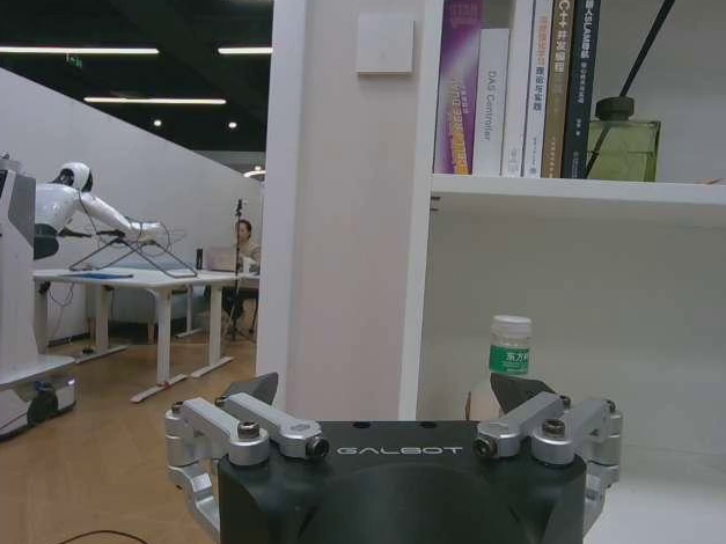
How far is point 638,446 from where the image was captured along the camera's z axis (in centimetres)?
66.3

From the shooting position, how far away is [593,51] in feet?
1.569

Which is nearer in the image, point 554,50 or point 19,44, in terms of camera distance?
point 554,50

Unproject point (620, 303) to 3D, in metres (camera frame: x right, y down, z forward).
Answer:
(0.373, 0.046, 0.660)

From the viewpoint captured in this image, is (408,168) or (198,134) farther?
(198,134)

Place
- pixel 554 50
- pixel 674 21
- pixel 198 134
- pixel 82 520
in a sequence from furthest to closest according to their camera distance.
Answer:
1. pixel 198 134
2. pixel 82 520
3. pixel 674 21
4. pixel 554 50

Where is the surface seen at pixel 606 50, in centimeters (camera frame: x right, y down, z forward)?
(34.7, -31.6, 65.0)

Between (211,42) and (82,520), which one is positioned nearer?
(82,520)

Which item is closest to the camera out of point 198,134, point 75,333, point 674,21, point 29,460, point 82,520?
point 674,21

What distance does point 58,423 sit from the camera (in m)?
2.400

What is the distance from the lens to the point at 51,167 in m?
3.755

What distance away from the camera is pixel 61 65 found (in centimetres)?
649.0

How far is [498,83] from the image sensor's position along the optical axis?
0.498 meters

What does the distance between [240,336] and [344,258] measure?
4.296 meters

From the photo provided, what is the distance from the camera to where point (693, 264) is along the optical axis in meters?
0.644

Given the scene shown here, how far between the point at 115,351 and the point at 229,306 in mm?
1203

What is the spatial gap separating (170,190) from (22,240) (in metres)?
3.294

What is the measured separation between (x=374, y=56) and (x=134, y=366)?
3492 millimetres

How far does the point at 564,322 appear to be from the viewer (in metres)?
0.671

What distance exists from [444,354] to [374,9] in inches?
21.41

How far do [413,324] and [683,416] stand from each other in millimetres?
483

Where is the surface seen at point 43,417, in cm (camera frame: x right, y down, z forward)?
(-167.1, 76.1, 234.9)

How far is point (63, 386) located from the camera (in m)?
2.468
